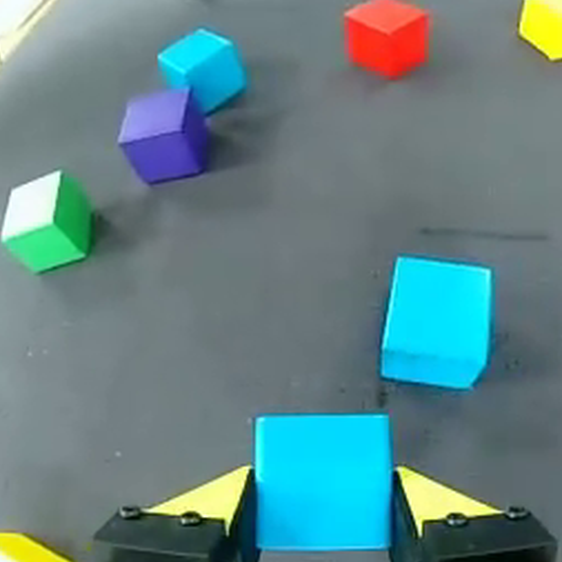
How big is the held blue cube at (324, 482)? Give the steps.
Real span ≈ 2.9 cm
Opposite edges: (256, 484), (392, 481)
Span in the image = sqrt((392 - 256)^2 + (484 - 481)^2) = 136 px
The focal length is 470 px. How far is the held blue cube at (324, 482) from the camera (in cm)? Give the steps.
Depth = focal length * real span / span in the image = 470 * 2.9 / 136 = 10.0 cm
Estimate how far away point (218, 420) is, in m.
0.152
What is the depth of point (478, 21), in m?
0.241
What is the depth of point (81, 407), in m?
0.157
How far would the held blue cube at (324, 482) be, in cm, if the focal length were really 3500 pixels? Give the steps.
Depth = focal length * real span / span in the image = 3500 * 2.9 / 136 = 74.6 cm
